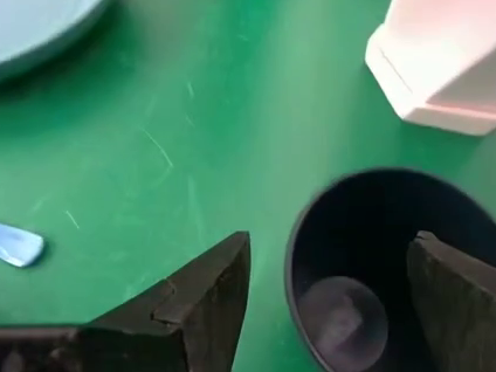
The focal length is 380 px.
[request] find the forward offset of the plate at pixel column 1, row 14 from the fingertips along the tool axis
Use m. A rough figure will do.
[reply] approximately 0.22 m
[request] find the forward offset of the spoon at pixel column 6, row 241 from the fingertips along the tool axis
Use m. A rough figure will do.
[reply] approximately 0.09 m
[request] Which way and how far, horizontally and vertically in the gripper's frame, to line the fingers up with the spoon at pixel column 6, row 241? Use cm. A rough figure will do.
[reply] 17 cm to the left, 5 cm down
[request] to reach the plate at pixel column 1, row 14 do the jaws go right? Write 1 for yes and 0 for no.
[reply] 0
